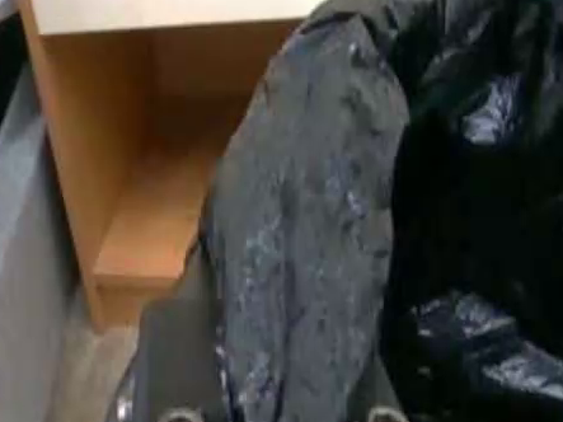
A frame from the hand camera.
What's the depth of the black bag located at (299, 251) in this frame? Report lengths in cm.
about 11.1 centimetres
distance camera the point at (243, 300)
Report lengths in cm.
about 10.9 centimetres
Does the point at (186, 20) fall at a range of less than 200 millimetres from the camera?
no
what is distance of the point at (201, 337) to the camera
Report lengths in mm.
about 112 millimetres
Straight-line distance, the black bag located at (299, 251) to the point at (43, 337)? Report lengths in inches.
about 22.0 inches
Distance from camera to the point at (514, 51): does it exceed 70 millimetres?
yes
